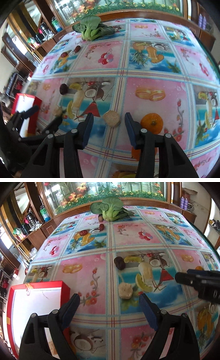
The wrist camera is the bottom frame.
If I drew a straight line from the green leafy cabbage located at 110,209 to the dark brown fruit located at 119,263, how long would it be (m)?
around 0.229 m
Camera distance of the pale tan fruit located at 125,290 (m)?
around 0.121 m
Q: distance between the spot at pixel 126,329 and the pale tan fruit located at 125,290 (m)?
around 0.059 m
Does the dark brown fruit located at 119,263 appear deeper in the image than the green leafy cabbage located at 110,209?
nope
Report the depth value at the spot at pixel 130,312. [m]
around 0.113 m
